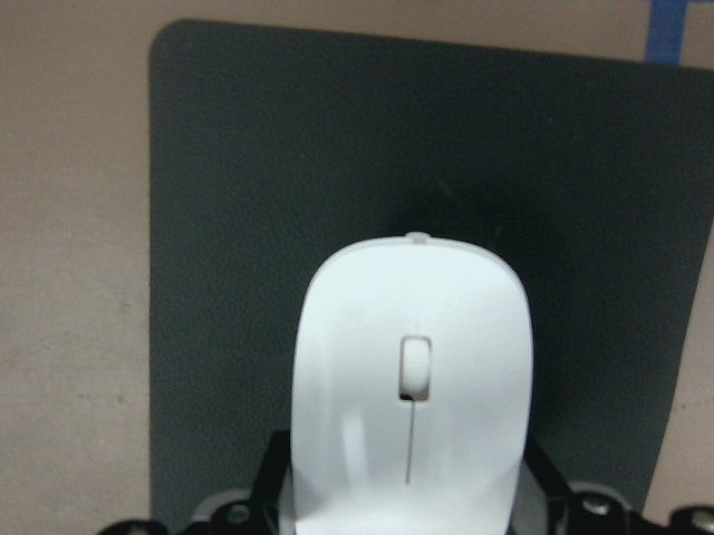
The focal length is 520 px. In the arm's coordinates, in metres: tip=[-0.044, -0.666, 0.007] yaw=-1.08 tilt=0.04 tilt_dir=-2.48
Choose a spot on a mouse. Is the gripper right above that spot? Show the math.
Mouse: pixel (411, 379)
Going straight down, the gripper lands at: (397, 454)
Error right in the picture ≈ 0.003 m
Error up in the picture ≈ 0.031 m
Picture right, in the arm's axes = (cos(yaw), sin(yaw)) = (cos(-1.08), sin(-1.08)) = (0.471, -0.882)
Picture up, in the arm's axes = (-sin(yaw), cos(yaw)) = (0.882, 0.471)
Move = error right × picture right + error up × picture up = 0.003 × (0.471, -0.882) + 0.031 × (0.882, 0.471) = (0.029, 0.012) m
Goal = tip + move = (-0.044, -0.666) + (0.029, 0.012) = (-0.015, -0.654) m
Distance to move = √(0.029² + 0.012²) = 0.031 m
Lined up (within 0.02 m)? 0.031 ≥ 0.02, so no
